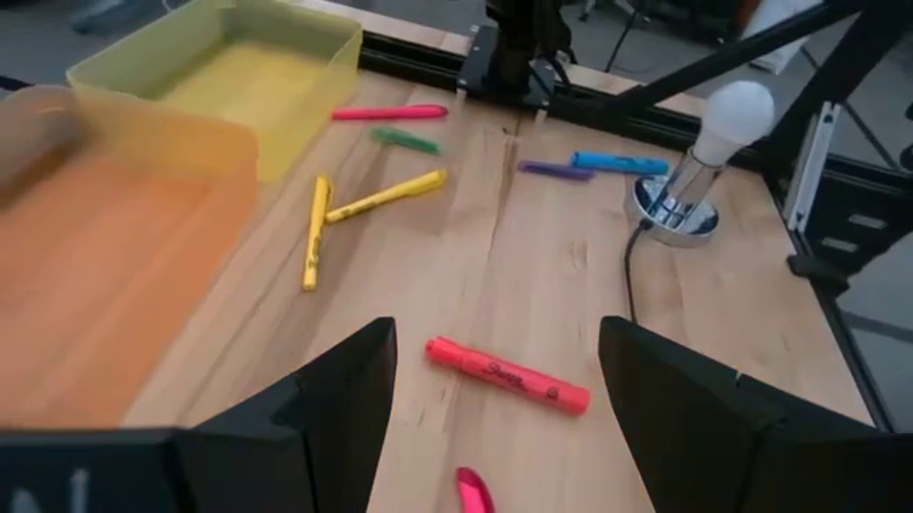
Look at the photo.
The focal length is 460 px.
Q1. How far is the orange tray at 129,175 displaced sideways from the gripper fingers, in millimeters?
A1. Best guess: 308 mm left.

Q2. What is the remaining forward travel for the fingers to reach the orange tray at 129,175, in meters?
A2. 0.313 m along the approach axis.

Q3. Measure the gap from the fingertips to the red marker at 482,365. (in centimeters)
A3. About 22.7 cm straight-line.

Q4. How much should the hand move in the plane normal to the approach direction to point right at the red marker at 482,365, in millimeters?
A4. Shift 5 mm right and 127 mm down.

